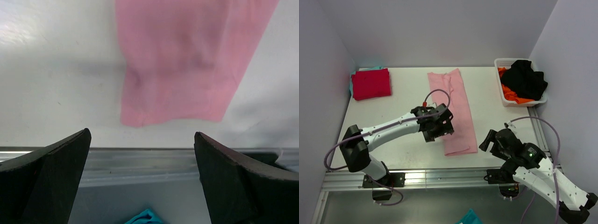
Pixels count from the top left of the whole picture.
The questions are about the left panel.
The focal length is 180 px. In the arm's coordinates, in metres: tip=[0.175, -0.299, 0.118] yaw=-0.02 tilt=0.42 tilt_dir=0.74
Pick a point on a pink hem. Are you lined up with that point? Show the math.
Pink hem: pixel (186, 70)
Where the gripper would land: (118, 80)
Error right in the picture: about 0.095 m
Error up in the picture: about 0.006 m
Picture right, in the arm's axes = (cos(yaw), sin(yaw)) = (cos(-0.02), sin(-0.02)) = (1.000, -0.020)
Picture up, in the arm's axes = (-sin(yaw), cos(yaw)) = (0.020, 1.000)
Move = error right * picture right + error up * picture up = 0.095 * (1.000, -0.020) + 0.006 * (0.020, 1.000) = (0.095, 0.004) m
Goal = tip + move = (0.175, -0.299) + (0.095, 0.004) = (0.270, -0.295) m
Distance to move = sqrt(0.095^2 + 0.004^2) = 0.095 m
Lined up (within 0.02 m)? 0.095 >= 0.02, so no
